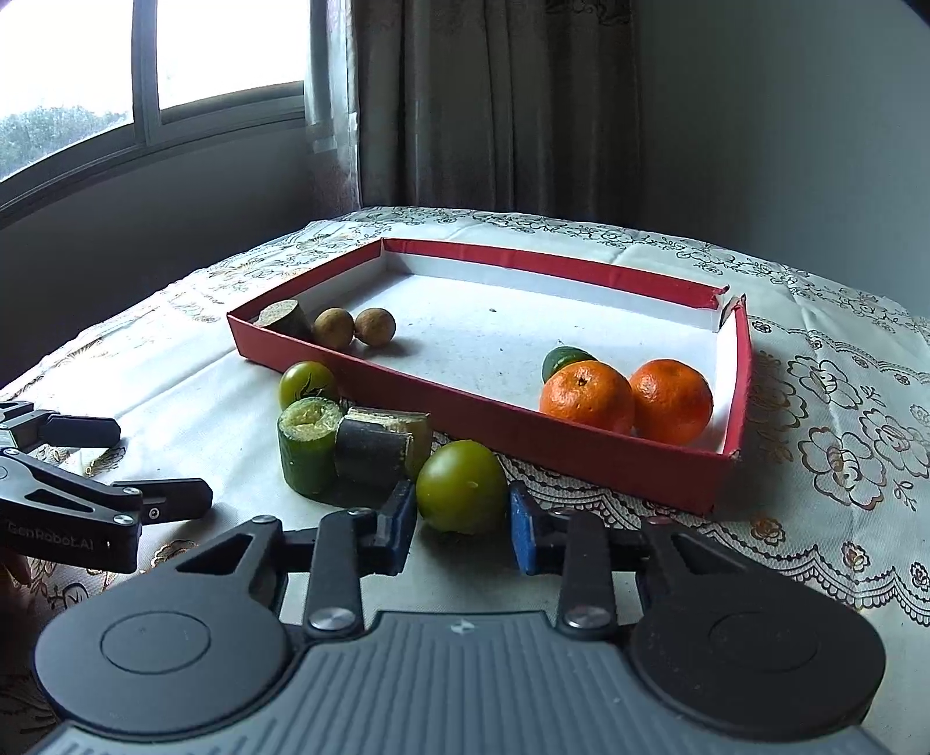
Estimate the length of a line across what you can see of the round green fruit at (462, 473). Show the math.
True size ≈ 3.0 cm
Opposite edges: (462, 440), (462, 534)
Size in pixels = 534 − 440 = 94 px
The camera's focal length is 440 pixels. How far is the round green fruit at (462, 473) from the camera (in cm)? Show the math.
Distance from the camera = focal length × true size ÷ size in pixels = 440 × 3.0 ÷ 94 = 14.0 cm
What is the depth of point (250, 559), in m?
0.070
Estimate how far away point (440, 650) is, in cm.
5.1
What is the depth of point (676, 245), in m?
0.492
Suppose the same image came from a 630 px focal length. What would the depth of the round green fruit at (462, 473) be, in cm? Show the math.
Distance from the camera = focal length × true size ÷ size in pixels = 630 × 3.0 ÷ 94 = 20.1 cm
